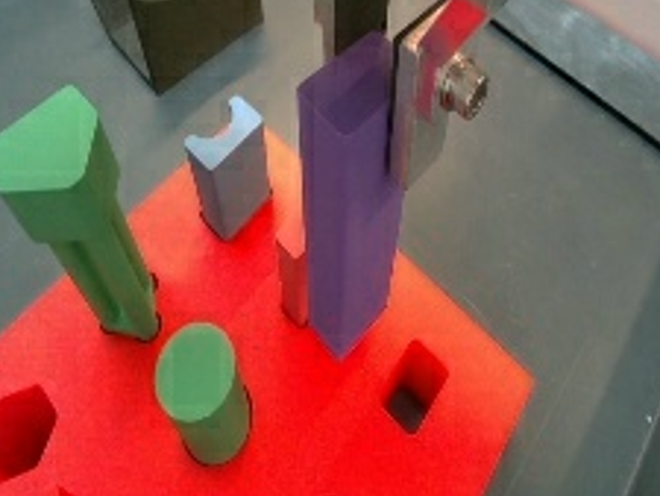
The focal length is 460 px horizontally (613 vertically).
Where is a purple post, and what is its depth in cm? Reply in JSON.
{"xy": [350, 201], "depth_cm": 14.1}
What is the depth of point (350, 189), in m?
0.14
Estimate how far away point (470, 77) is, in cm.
11.3
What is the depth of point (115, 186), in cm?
19.2
